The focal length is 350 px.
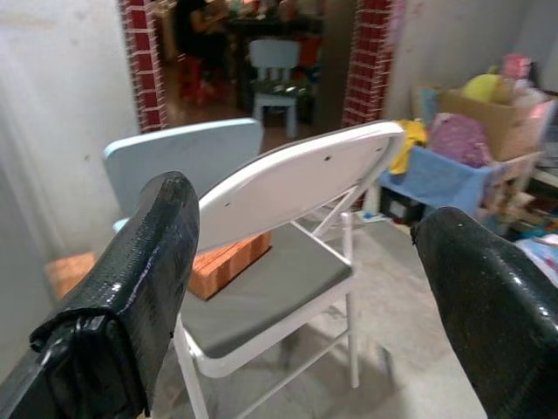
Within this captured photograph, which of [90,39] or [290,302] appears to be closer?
[290,302]

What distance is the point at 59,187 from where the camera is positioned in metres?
0.955

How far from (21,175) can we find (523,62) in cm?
147.7

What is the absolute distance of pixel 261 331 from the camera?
1.983 feet

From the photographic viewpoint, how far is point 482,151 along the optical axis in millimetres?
1172

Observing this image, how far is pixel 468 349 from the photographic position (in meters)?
0.077

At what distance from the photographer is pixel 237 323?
2.008ft

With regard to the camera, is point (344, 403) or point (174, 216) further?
point (344, 403)

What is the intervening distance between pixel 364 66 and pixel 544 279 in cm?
148.0

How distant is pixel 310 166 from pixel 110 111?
74.0cm

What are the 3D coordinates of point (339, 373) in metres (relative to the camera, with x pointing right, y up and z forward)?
(0.161, -0.449, 0.941)

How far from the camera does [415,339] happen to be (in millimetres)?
1042

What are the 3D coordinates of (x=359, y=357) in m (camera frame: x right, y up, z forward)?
(0.225, -0.425, 0.984)

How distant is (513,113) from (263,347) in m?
1.104

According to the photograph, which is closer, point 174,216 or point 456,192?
point 174,216

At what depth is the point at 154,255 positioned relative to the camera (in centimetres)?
6.5

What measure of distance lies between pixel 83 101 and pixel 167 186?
0.976 metres

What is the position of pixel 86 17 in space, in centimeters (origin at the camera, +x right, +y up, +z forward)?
(-46.3, 45.2, 84.5)

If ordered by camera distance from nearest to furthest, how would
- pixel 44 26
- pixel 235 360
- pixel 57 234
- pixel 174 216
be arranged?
pixel 174 216, pixel 235 360, pixel 44 26, pixel 57 234

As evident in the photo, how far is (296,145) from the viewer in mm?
390

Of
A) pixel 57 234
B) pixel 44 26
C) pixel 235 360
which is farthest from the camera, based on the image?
pixel 57 234

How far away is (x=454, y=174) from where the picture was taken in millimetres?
1191

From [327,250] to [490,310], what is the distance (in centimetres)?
72.7
